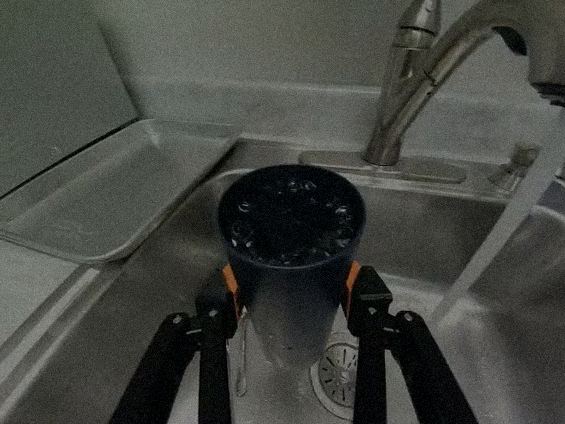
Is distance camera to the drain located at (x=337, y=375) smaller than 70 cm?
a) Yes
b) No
a
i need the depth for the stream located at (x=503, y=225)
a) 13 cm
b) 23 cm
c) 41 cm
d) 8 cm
a
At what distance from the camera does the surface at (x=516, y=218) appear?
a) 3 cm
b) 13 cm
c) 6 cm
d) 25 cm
b
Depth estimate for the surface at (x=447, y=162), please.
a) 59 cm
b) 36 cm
b
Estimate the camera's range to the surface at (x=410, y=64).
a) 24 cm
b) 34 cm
a
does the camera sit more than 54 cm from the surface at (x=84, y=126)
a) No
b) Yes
a
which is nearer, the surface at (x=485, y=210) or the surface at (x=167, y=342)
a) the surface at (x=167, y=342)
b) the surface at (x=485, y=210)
a
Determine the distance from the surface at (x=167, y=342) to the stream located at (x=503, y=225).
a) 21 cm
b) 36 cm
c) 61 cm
a
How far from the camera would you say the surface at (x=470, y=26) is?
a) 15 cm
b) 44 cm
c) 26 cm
a
